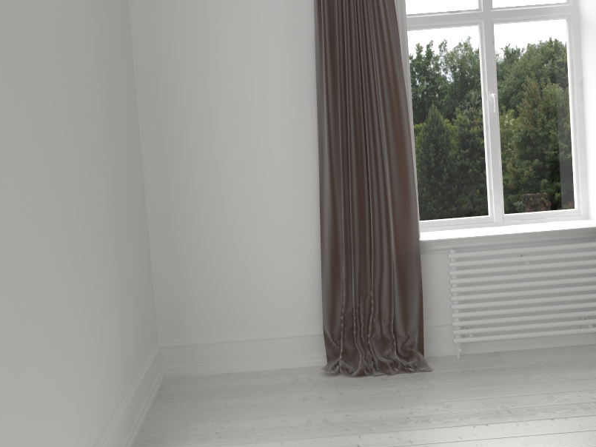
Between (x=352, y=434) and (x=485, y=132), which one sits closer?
(x=352, y=434)

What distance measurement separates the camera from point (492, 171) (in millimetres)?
4075

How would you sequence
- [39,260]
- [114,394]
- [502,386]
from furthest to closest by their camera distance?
1. [502,386]
2. [114,394]
3. [39,260]

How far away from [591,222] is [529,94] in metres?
0.85

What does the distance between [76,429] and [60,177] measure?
0.82m

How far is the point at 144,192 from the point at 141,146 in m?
0.25

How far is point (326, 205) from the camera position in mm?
3638

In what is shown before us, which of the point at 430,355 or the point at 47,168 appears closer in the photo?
the point at 47,168

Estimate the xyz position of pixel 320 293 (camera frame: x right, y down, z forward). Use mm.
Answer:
(125, 397, 3750)

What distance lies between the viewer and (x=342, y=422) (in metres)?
2.93

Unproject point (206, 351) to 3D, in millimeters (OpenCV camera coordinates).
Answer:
(-519, 727, 3737)

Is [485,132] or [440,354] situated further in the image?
[485,132]

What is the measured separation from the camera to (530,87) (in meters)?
4.08

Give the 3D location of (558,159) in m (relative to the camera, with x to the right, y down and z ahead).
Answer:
(1.61, -0.40, 4.13)

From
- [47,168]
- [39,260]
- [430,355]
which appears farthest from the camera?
[430,355]

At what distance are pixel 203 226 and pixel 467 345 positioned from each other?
1646mm

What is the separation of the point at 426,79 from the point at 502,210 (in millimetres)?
936

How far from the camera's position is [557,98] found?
4.10m

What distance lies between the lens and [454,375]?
11.3 feet

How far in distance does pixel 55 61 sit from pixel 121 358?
1.29 m

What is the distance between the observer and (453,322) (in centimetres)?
370

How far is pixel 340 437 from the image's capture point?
109 inches

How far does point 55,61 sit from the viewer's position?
2152mm
